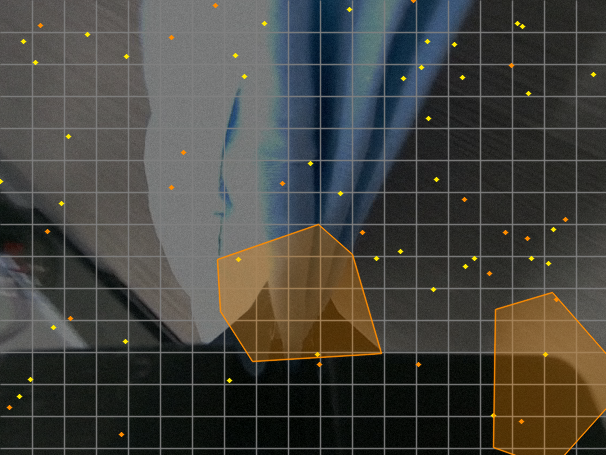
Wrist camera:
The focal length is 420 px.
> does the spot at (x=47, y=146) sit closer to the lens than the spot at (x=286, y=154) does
Nope
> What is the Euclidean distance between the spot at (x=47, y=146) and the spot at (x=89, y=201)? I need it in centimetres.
Around 8 centimeters, point to point.
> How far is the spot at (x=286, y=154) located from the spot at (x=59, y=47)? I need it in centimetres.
approx 37 centimeters
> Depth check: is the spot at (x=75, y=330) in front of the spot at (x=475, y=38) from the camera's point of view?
Nope
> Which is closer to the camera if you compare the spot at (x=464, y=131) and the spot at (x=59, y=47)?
The closer one is the spot at (x=464, y=131).
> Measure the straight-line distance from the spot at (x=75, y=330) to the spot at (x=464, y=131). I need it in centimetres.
That's roughly 49 centimeters.
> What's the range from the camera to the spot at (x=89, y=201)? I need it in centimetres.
Maybe 41 centimeters.
